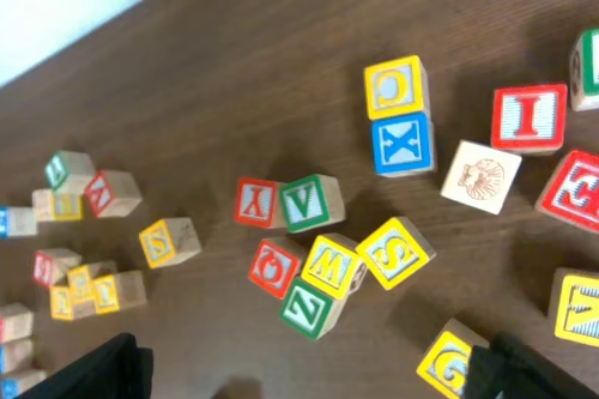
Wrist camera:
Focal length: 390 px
Left or right: which direction should I push the yellow cube at (597, 303) to widen its gap from the photo's centre line? right
Seen from the wrist camera, if the arm fetches the red-faced cube at (594, 186) and brings it back to the gripper's starting point, is the trip out a move to the left? no
On a centred gripper, which side is a bumper pad against the red-faced cube at (594, 186) least needed, right or left? left
